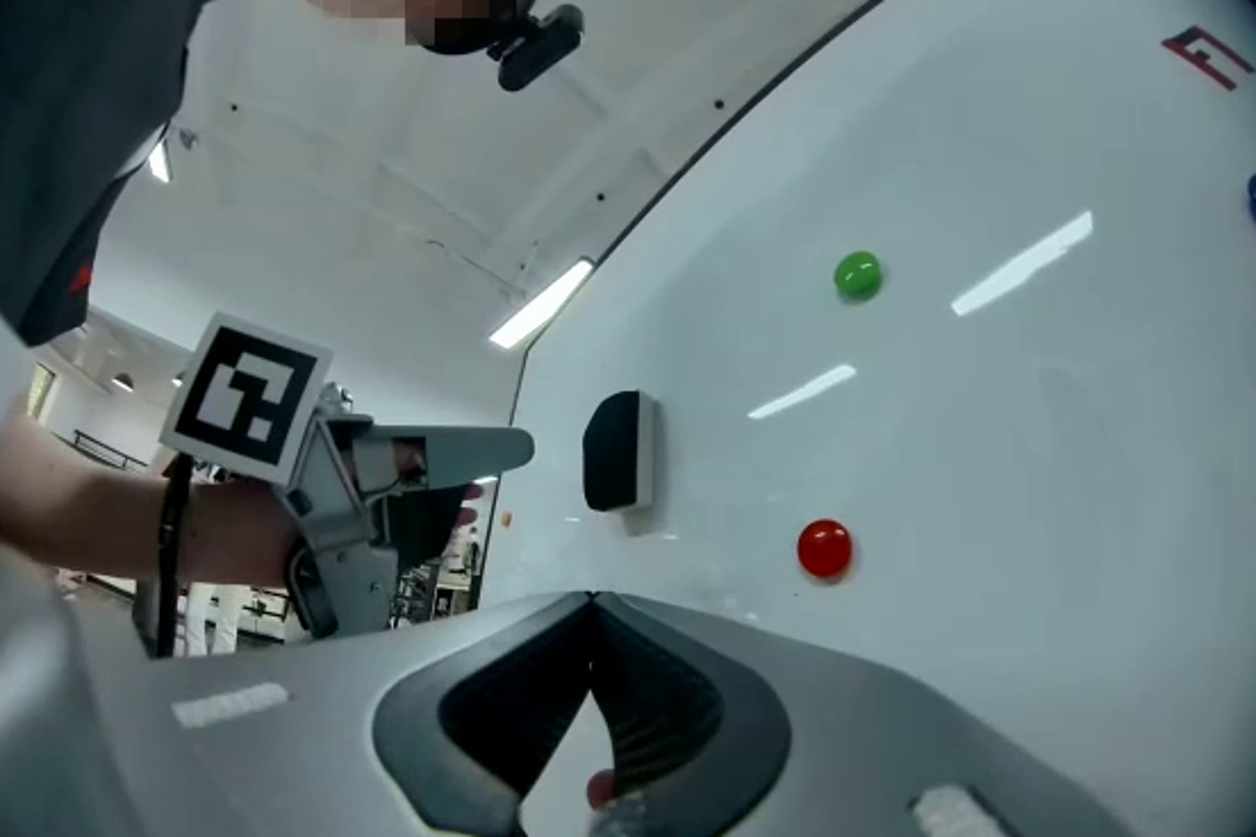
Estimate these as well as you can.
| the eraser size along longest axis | 4.4 inches |
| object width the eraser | 2.7 inches |
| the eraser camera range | 12.0 inches |
